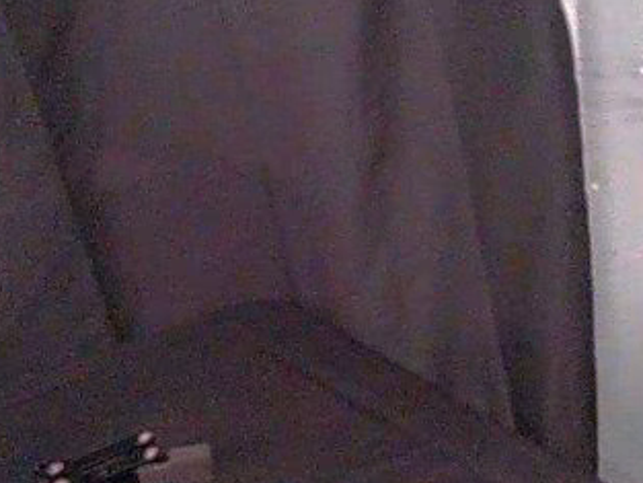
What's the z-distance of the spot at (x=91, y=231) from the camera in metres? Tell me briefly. Around 0.769 m.
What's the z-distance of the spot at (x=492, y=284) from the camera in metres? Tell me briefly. Around 0.870 m.
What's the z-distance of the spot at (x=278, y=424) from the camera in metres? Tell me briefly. Around 0.616 m.
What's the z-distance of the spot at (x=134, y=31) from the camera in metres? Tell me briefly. Around 0.731 m.
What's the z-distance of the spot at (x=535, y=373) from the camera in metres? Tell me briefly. Around 0.884 m.
